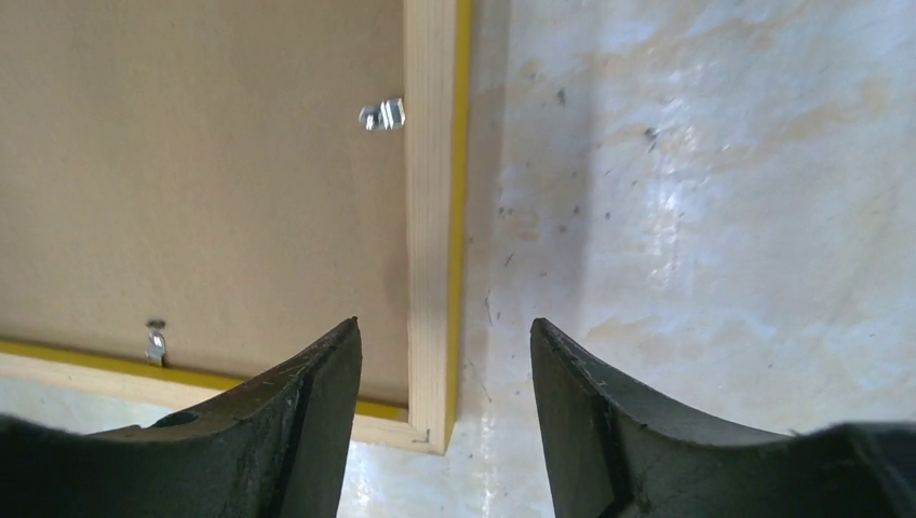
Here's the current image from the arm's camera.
Operator: What is the depth gap between the gripper fingertips and the small metal clip at x=157, y=324, along the approach direction only?
(A) 0.7 inches
(B) 1.3 inches
Robot: (B)
Operator: what sideways move puts the gripper in line with the small metal clip at x=157, y=324?
(A) 5.2 inches to the right
(B) 5.2 inches to the left
Robot: (B)
